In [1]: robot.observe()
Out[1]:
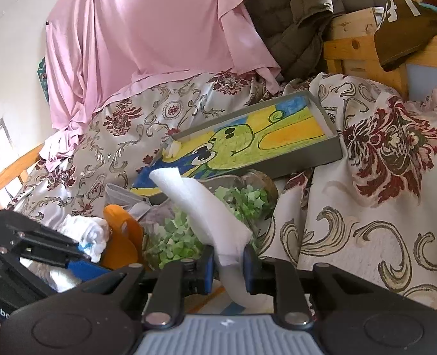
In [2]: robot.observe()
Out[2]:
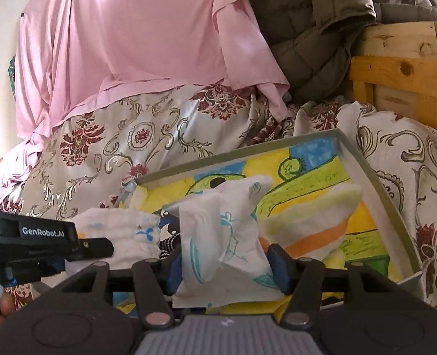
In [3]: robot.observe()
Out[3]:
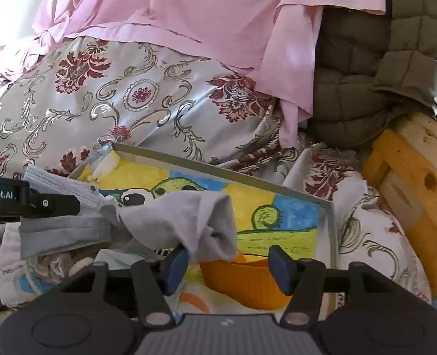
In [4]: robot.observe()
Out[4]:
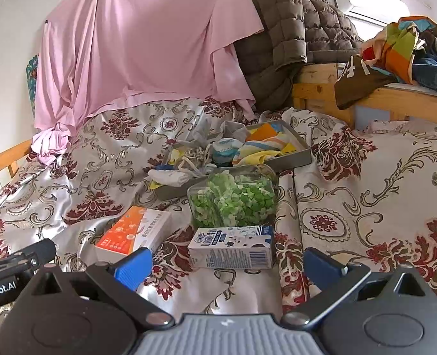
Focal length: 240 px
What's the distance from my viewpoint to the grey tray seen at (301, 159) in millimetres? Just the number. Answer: 483
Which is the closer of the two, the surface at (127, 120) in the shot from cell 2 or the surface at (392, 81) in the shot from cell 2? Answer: surface at (392, 81) in the shot from cell 2
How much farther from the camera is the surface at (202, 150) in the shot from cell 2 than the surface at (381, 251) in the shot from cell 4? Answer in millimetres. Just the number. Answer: 198
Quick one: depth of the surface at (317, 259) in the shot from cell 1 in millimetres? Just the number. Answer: 177
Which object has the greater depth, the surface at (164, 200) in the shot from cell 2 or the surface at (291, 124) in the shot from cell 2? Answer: surface at (291, 124) in the shot from cell 2
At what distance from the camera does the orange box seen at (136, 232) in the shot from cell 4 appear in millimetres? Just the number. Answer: 333
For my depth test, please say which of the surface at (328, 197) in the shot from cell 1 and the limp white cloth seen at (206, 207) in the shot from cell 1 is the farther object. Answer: surface at (328, 197) in the shot from cell 1
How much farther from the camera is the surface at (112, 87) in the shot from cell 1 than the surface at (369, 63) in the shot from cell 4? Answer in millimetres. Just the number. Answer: 527
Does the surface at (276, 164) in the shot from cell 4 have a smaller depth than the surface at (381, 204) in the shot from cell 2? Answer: Nope
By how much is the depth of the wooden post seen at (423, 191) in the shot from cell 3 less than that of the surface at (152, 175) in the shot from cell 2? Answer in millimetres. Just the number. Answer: 140
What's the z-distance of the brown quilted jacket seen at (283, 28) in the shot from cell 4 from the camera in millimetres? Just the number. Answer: 705
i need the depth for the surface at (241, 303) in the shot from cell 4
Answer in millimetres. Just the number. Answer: 237
